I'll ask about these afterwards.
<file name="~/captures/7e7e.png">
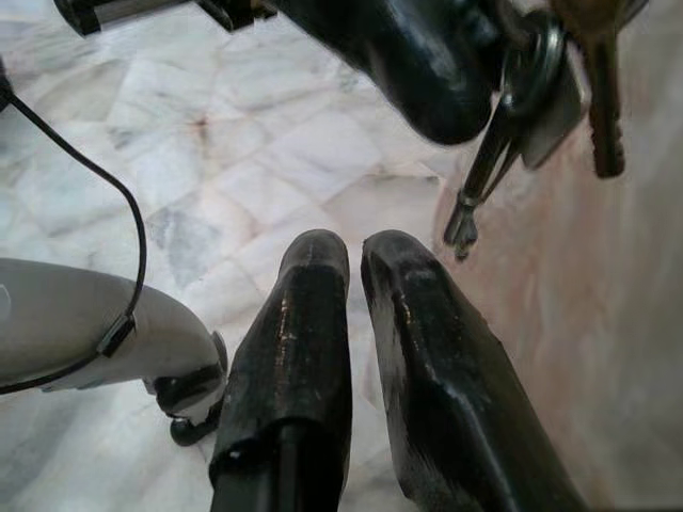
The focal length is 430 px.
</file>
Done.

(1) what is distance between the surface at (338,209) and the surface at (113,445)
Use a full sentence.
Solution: The 3D distance between the surface at (338,209) and the surface at (113,445) comes to 72.9 centimeters.
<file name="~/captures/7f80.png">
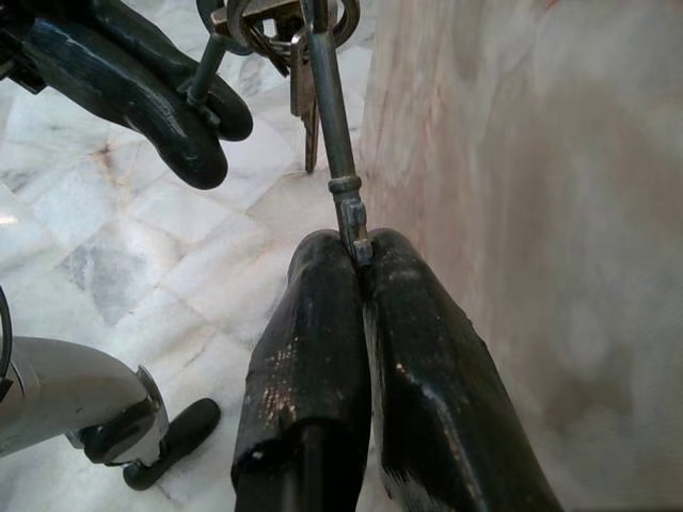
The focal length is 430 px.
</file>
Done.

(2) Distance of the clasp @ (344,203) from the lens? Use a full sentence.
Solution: The camera sees the clasp @ (344,203) at a depth of 8.8 centimeters.
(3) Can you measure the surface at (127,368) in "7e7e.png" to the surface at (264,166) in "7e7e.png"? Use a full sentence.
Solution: The estimated distance from the surface at (264,166) in "7e7e.png" to the surface at (127,368) in "7e7e.png" is 94.5 centimeters.
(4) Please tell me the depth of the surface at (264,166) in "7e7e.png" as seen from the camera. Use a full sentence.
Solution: The camera sees the surface at (264,166) in "7e7e.png" at a depth of 123.4 centimeters.
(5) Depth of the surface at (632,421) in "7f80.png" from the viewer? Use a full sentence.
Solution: From where the picture was taken, the surface at (632,421) in "7f80.png" is about 10.7 centimeters away.
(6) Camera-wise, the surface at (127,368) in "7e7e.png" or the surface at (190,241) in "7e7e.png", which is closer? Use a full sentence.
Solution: Checking the surface at (127,368) in "7e7e.png" against the surface at (190,241) in "7e7e.png", the one with less depth is the surface at (127,368) in "7e7e.png".
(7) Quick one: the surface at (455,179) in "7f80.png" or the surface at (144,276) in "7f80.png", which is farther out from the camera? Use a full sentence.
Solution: Between the surface at (455,179) in "7f80.png" and the surface at (144,276) in "7f80.png", the one that lies farther from the camera is the surface at (144,276) in "7f80.png".
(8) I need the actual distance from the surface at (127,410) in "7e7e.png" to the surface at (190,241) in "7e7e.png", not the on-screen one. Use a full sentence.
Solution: As the crow flies, the surface at (127,410) in "7e7e.png" to the surface at (190,241) in "7e7e.png" is 41.2 centimeters.
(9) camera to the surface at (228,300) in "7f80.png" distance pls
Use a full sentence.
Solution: As far as I can tell, the surface at (228,300) in "7f80.png" is 97.5 centimeters from the camera.
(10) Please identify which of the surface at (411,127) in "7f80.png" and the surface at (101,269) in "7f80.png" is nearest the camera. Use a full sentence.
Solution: Between the surface at (101,269) in "7f80.png" and the surface at (411,127) in "7f80.png", the nearer to the camera turns out to be the surface at (411,127) in "7f80.png".
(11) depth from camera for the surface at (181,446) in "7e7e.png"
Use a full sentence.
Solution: The depth of the surface at (181,446) in "7e7e.png" is 83.0 centimeters.
